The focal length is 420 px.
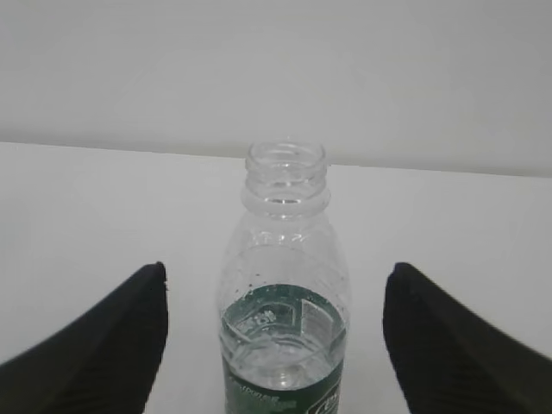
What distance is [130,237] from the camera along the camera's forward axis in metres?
0.372

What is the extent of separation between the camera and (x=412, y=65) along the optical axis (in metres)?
0.422

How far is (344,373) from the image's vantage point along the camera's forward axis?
26.5 centimetres

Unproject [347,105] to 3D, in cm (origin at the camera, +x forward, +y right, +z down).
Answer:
(45.4, 7.4, -9.2)

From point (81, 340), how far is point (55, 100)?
1.566 ft

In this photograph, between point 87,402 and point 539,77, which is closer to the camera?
point 87,402

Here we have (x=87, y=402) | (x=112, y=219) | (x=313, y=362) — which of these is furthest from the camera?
(x=112, y=219)

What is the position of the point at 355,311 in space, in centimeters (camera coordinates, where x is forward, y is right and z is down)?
(30.5, 5.6, 8.6)

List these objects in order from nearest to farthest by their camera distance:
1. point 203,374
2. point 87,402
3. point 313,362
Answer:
1. point 87,402
2. point 313,362
3. point 203,374

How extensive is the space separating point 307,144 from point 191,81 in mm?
146

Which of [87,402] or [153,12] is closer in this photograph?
[87,402]

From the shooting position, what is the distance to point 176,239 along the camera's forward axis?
37.0 cm

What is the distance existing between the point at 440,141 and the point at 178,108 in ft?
0.964

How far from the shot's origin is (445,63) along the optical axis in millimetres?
418

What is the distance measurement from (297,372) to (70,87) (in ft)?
1.410

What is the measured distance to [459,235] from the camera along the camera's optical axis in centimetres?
37.5

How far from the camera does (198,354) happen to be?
27.6 cm

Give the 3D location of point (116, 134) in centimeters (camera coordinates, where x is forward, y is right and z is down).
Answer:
(50.8, -19.3, -6.9)

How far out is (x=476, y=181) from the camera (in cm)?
44.9

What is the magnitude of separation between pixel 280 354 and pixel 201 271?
0.574ft

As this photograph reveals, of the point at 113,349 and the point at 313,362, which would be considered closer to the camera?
the point at 113,349

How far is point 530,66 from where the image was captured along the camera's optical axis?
1.349 ft

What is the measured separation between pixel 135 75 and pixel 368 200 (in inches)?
11.04
